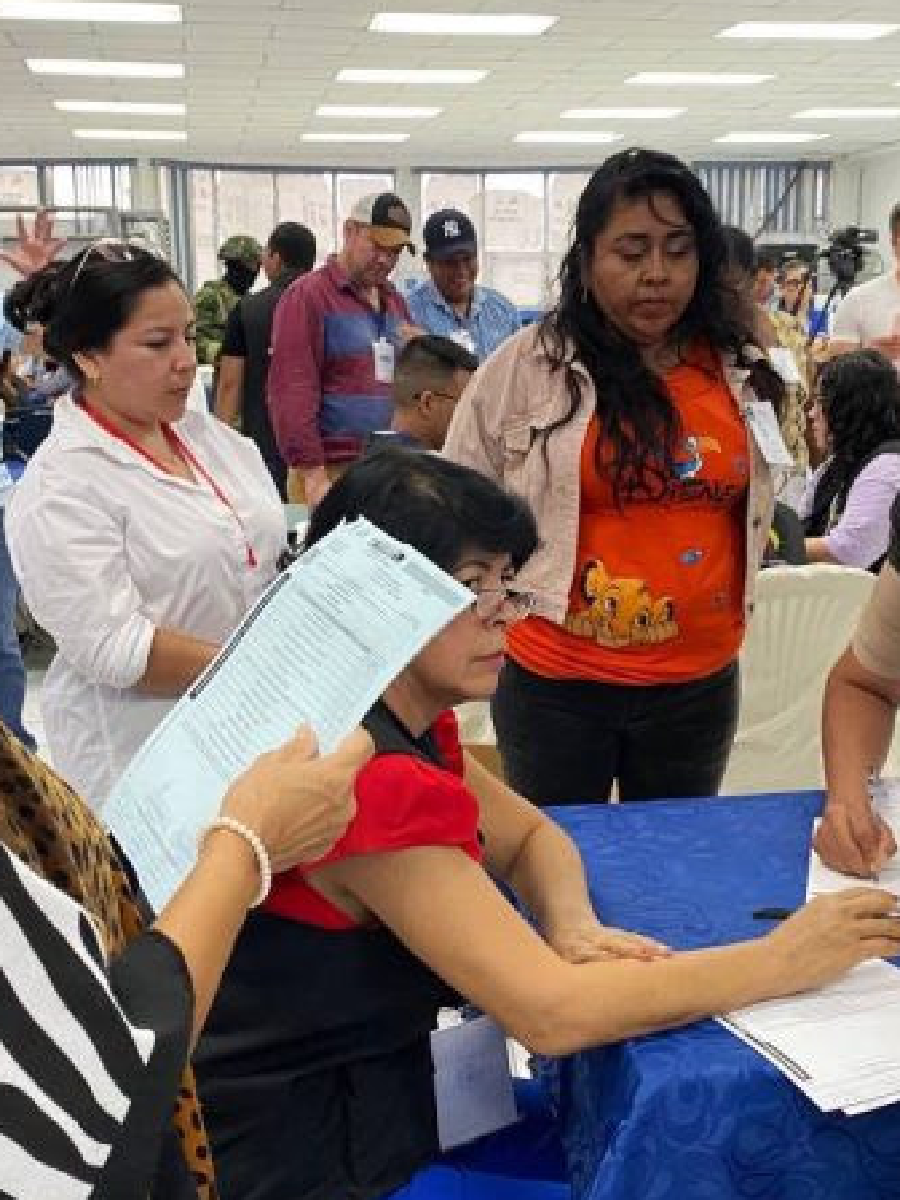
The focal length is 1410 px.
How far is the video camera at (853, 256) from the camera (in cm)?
627.3
